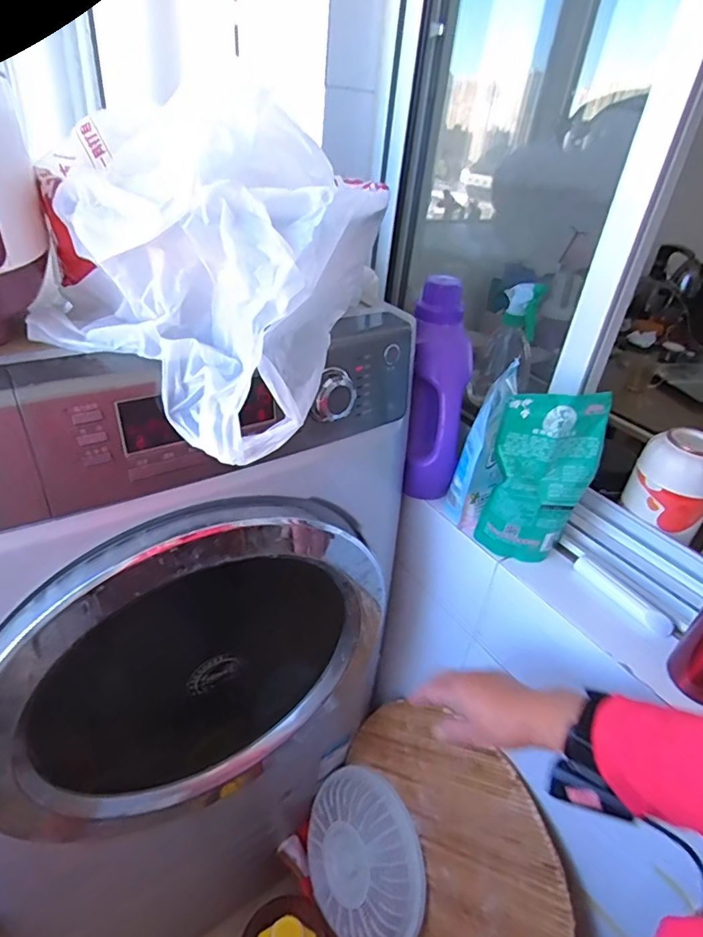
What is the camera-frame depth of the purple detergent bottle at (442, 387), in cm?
68.6
